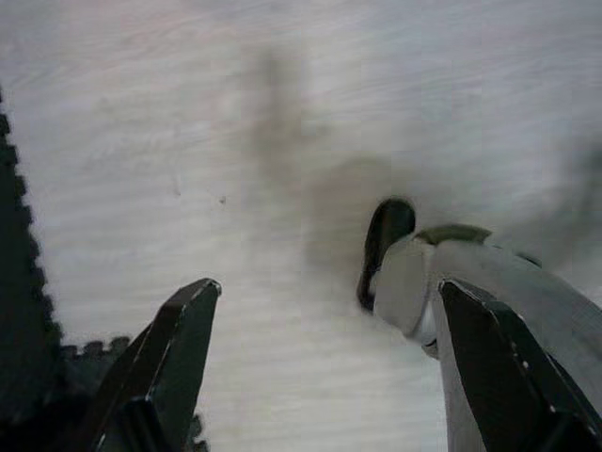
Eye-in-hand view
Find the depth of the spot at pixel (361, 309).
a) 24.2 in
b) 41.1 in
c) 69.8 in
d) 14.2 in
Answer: a)
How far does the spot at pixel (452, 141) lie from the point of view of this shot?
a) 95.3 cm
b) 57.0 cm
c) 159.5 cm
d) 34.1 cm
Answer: b)
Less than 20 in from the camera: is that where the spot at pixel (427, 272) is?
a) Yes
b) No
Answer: a)
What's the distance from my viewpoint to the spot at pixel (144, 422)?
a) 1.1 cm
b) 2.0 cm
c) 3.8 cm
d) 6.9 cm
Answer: d)
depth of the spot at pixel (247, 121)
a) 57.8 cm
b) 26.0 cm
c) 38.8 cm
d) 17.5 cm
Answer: a)
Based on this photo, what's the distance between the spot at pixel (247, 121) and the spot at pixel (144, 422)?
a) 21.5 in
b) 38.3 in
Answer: a)
